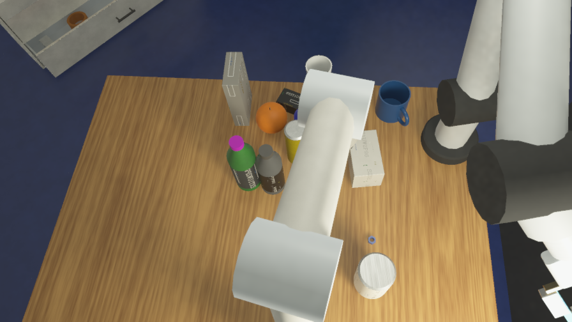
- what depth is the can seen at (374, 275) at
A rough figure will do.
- 816 millimeters
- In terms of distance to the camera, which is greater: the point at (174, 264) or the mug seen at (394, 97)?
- the mug seen at (394, 97)
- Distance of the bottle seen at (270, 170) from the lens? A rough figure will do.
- 911 millimeters
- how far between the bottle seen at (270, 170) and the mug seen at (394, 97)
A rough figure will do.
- 420 millimeters
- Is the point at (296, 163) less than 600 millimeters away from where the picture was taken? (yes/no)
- yes
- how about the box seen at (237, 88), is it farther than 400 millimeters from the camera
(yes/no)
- yes
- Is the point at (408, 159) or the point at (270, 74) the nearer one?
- the point at (408, 159)
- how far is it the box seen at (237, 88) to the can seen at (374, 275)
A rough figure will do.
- 501 millimeters
